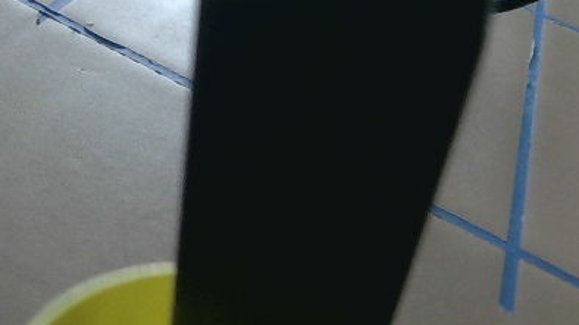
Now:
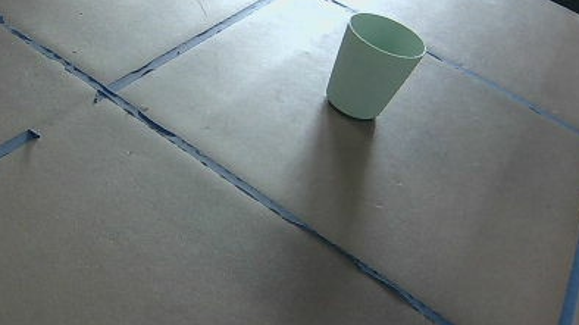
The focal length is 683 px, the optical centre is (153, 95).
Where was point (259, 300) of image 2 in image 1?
hidden
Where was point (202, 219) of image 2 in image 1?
[163, 127]
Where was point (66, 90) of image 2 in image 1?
[7, 13]
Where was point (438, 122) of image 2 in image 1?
hidden
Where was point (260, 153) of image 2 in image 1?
hidden
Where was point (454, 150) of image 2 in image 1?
hidden
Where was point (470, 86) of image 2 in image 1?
out of view
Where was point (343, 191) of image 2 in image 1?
hidden
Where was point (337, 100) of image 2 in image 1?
out of view
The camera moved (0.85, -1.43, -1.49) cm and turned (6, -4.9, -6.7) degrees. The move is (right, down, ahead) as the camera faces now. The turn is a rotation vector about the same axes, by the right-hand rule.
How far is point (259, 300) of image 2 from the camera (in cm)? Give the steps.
In image 1: hidden, so can't triangulate
Depth ≈ 45.9 cm
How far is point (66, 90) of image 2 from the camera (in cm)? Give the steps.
In image 1: (7, 13)
Lens distortion: small
With the camera's turn undone = (7, 13) rotated by (-6, 4.9, 6.7) degrees = (74, 73)
Shift in y = 73 - 90 = -17 px
Pixels from centre = 73 - 95 = -22 px
Depth = (focal length · move down - pixels from centre · move ahead) / shift = (683 · (-1.43) - (-22) · (-1.49)) / (-17) = (-976.69 - 32.78) / (-17) = -1009.47 / (-17) = 59.4 cm
